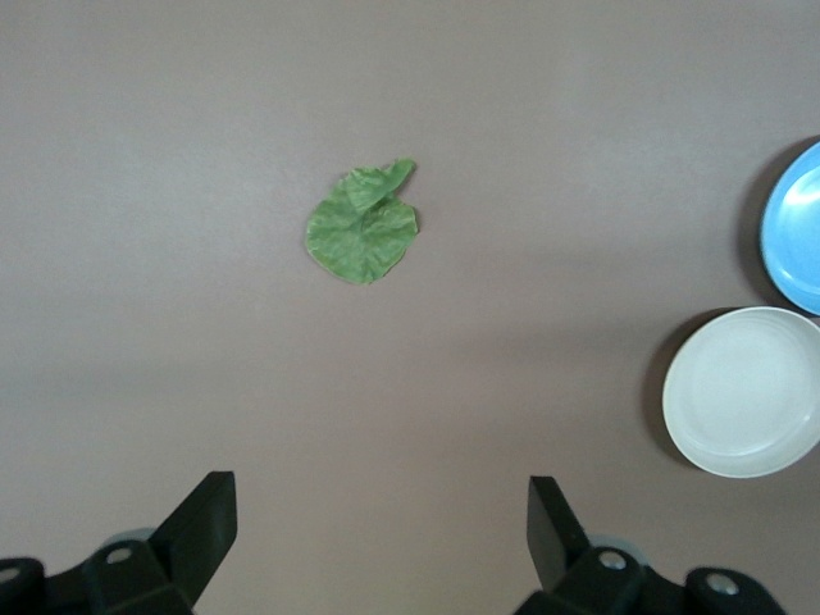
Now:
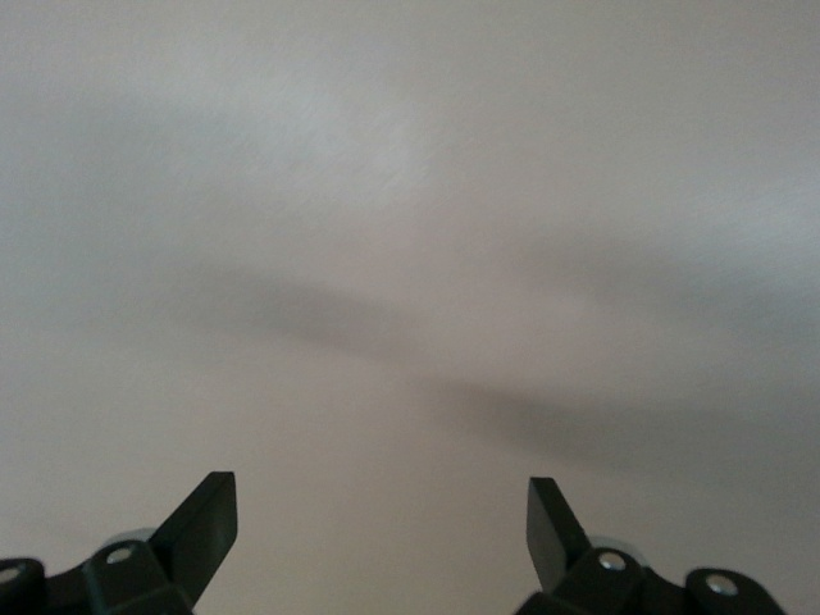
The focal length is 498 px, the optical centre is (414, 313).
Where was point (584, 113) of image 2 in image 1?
[445, 104]
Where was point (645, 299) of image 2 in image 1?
[503, 181]
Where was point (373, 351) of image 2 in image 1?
[382, 255]
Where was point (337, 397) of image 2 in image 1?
[370, 288]
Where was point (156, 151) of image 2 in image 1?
[235, 187]
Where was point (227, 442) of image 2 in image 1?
[315, 339]
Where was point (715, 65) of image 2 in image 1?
[493, 67]
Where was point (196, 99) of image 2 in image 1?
[251, 153]
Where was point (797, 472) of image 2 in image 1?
[604, 241]
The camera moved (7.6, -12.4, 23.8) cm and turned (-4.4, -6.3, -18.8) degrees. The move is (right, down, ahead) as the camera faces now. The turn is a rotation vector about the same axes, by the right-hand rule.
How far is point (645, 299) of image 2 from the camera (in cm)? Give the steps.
Match in image 1: (503, 181)
Lens distortion: small
With the camera's turn undone = (503, 181) rotated by (4.4, 6.3, 18.8) degrees = (609, 182)
Disparity in y = 182 - 299 = -117 px
Pixels from centre = 182 - 313 = -131 px
Depth = (focal length * move down - pixels from centre * move ahead) / disparity = (498 * (-12.4) - (-131) * 23.8) / (-117) = (-6175.2 - (-3117.8)) / (-117) = -3057.4 / (-117) = 26.1 cm
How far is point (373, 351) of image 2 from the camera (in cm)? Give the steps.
Match in image 1: (382, 255)
Lens distortion: small
With the camera's turn undone = (382, 255) rotated by (4.4, 6.3, 18.8) degrees = (463, 218)
Disparity in y = 218 - 351 = -133 px
Pixels from centre = 218 - 313 = -95 px
Depth = (focal length * move down - pixels from centre * move ahead) / disparity = (498 * (-12.4) - (-95) * 23.8) / (-133) = (-6175.2 - (-2261)) / (-133) = -3914.2 / (-133) = 29.4 cm
